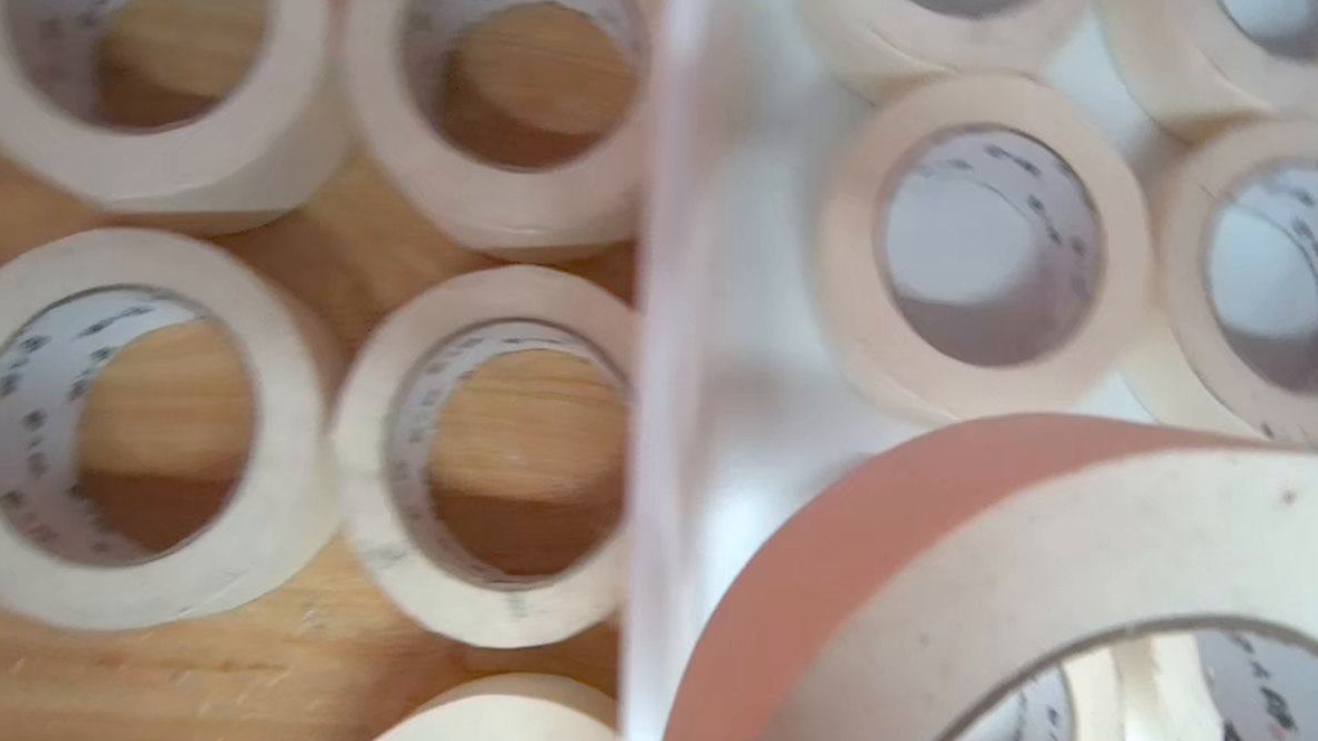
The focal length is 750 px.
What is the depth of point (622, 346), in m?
0.24
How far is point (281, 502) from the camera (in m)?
0.23
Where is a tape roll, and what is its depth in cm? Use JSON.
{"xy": [19, 354], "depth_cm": 23.0}
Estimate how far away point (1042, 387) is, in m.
0.25
